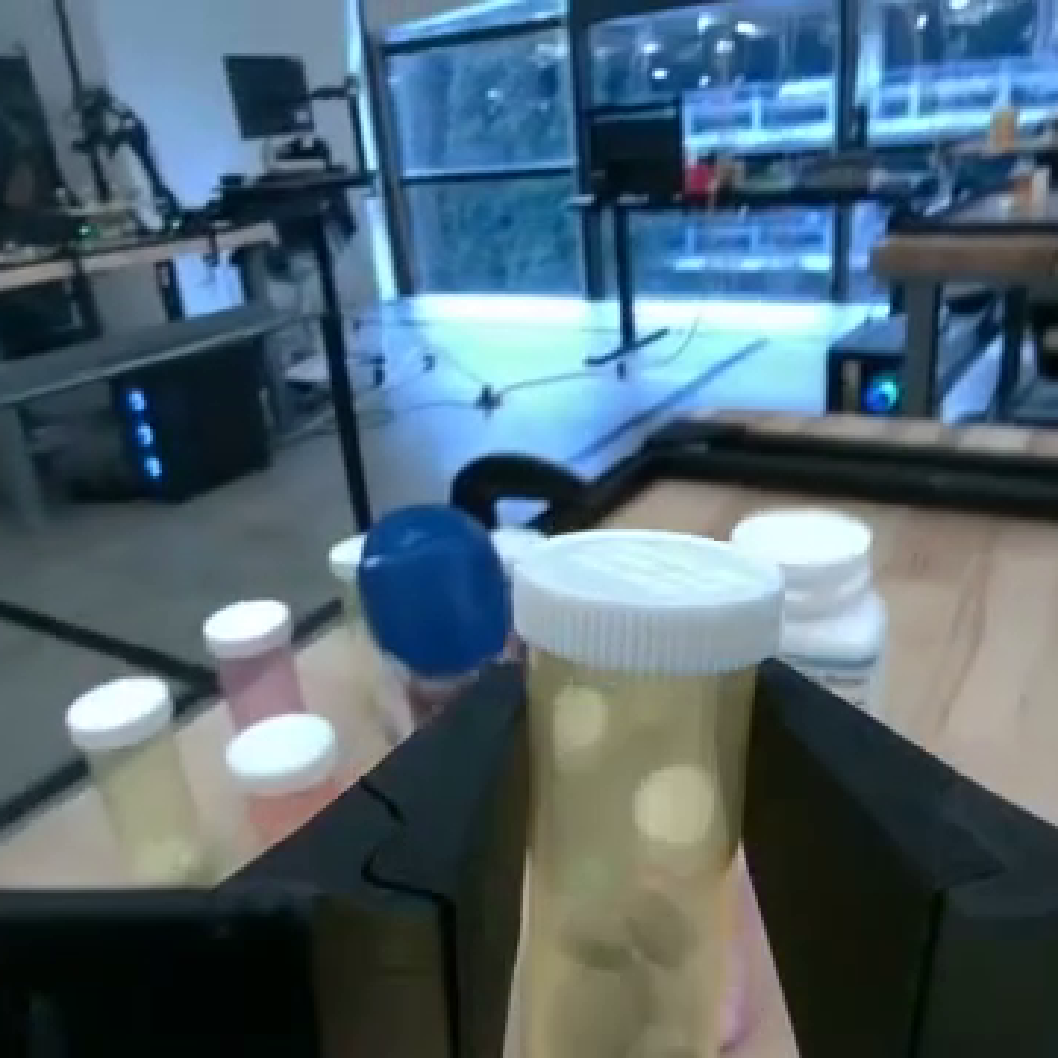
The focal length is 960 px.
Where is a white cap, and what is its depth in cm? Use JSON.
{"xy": [653, 603], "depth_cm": 8.5}
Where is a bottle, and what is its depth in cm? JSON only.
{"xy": [119, 718], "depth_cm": 25.4}
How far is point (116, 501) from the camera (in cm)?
330.5
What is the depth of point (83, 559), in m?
2.858
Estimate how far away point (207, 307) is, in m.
3.549
